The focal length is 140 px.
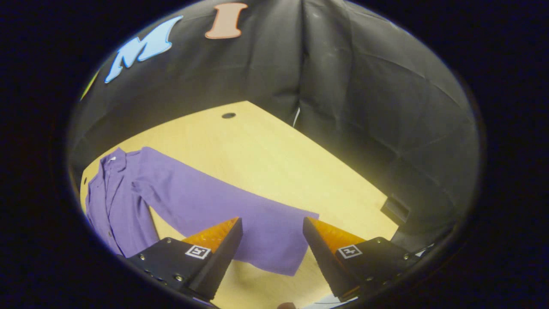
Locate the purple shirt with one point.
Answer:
[116, 201]

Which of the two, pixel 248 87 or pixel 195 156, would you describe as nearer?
pixel 195 156

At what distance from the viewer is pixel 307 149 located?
324mm

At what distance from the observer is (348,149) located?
20.20 inches

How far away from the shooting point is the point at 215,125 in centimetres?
39.4

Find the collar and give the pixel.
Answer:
[112,160]

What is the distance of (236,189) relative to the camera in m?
0.222

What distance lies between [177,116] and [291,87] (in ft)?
1.823

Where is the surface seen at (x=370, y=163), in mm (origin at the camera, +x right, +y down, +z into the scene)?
(371, 25, 445)

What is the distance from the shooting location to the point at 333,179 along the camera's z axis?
25.8 centimetres

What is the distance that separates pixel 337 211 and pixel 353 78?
1.639ft

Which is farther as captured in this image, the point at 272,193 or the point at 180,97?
the point at 180,97

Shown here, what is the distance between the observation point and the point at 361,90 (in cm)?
36.7

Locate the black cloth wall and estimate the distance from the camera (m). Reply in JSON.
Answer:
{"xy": [365, 99], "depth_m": 0.374}

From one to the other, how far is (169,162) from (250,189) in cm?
21.4

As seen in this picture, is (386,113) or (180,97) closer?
(386,113)

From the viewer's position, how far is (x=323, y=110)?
0.541m

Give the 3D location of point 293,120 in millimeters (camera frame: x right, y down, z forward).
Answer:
(101, -242, 747)

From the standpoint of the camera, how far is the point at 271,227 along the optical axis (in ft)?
0.563

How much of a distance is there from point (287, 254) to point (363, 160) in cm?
48.9

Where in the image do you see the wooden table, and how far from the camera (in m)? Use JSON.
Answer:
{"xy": [274, 149], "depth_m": 0.312}
